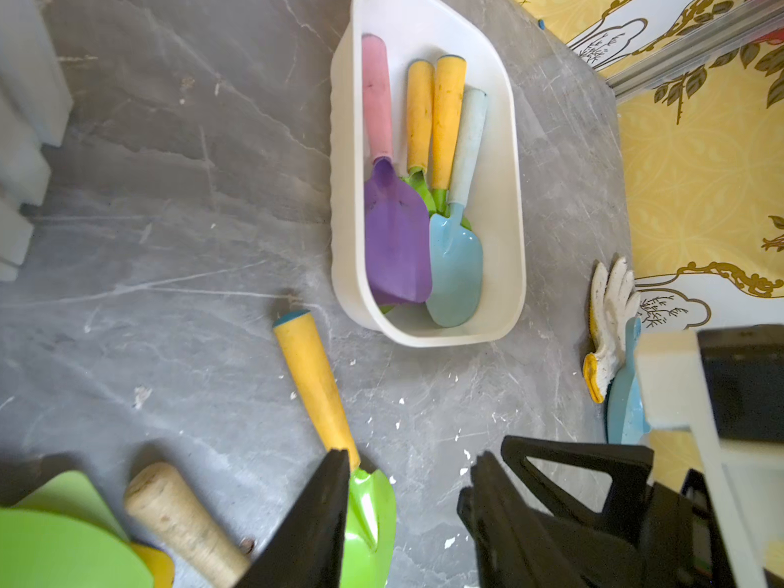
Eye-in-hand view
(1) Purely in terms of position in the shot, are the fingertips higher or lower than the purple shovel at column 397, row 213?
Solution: Lower.
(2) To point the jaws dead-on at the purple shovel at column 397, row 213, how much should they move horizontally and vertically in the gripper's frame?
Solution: Left: 0.4 cm, up: 2.1 cm.
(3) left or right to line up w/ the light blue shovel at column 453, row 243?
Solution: Right.
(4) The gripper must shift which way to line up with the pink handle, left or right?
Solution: Left.
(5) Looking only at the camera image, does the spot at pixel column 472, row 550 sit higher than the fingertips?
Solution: No.
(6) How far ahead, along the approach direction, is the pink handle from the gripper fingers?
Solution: 22.4 cm.
